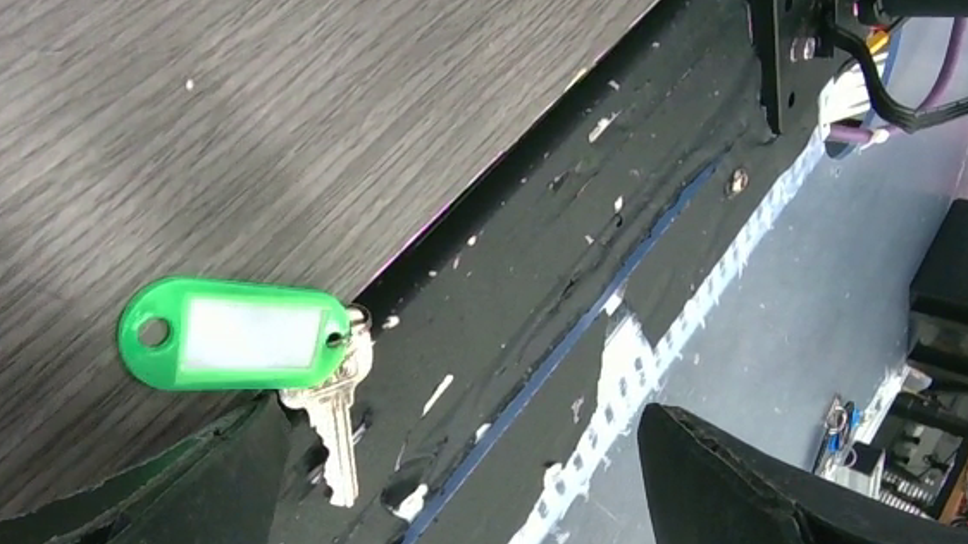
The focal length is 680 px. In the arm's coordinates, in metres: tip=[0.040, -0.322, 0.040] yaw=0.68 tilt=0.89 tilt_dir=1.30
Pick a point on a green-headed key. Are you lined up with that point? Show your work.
Green-headed key: pixel (192, 333)
Going straight down, the gripper lands at: (379, 377)
Error right in the image ~ -0.045 m
Error up in the image ~ 0.027 m
Image right, in the arm's axes = (cos(yaw), sin(yaw)) = (cos(0.68), sin(0.68)) = (0.778, 0.629)
Image up, in the arm's axes = (-sin(yaw), cos(yaw)) = (-0.629, 0.778)
Move = error right * image right + error up * image up = -0.045 * (0.778, 0.629) + 0.027 * (-0.629, 0.778) = (-0.052, -0.007) m
New position = tip + move = (0.040, -0.322) + (-0.052, -0.007) = (-0.012, -0.329) m
Distance to move = sqrt((-0.052)**2 + (-0.007)**2) = 0.052 m
Lined up (within 0.02 m)? 0.052 >= 0.02, so no
